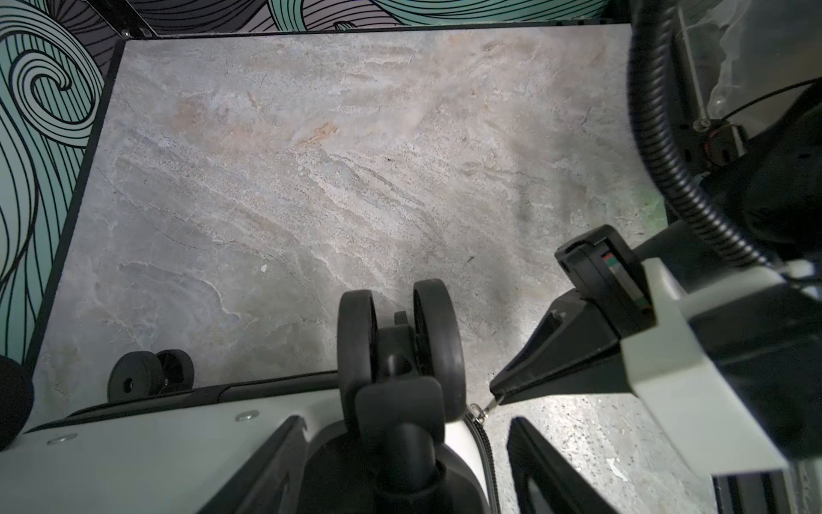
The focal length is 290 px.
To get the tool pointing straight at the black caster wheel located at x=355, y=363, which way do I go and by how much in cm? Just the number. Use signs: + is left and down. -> [+2.0, -0.2]
